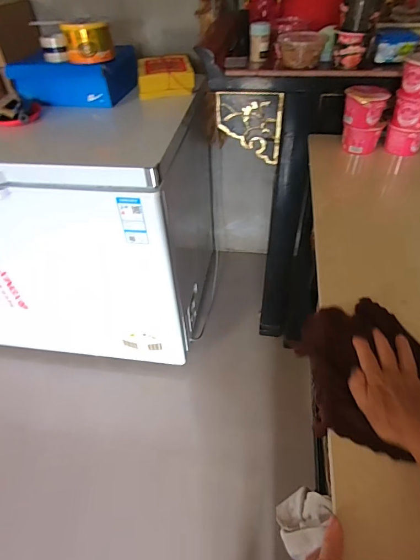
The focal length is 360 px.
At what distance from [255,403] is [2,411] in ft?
3.319

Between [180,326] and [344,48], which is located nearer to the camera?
[344,48]

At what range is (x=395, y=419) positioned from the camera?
0.379 meters

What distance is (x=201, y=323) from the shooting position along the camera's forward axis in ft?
5.302

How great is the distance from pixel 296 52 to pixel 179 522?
1548 mm

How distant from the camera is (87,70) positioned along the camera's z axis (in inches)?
43.01

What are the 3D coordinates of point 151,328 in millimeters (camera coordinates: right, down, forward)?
(-219, 182, 1343)

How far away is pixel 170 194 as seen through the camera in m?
1.611

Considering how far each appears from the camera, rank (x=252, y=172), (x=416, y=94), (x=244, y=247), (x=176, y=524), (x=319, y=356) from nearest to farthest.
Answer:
(x=319, y=356), (x=416, y=94), (x=176, y=524), (x=252, y=172), (x=244, y=247)

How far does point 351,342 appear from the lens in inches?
19.16

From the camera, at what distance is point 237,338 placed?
1.559 meters

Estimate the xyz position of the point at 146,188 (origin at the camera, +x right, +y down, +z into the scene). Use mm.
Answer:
(-157, -226, 893)

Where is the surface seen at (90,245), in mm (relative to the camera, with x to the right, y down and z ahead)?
(-437, -128, 1312)

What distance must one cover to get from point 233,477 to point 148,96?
1404mm

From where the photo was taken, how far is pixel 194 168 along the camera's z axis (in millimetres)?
1599

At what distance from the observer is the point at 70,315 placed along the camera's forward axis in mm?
1420

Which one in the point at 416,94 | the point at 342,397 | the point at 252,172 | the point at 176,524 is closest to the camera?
the point at 342,397

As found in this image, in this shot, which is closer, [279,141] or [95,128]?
[279,141]

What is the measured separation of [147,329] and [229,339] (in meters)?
0.389

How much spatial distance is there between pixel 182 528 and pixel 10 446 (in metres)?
0.715

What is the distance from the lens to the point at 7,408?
4.751 ft

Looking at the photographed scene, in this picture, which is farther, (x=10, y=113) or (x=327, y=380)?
(x=10, y=113)

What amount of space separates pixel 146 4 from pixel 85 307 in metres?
1.149
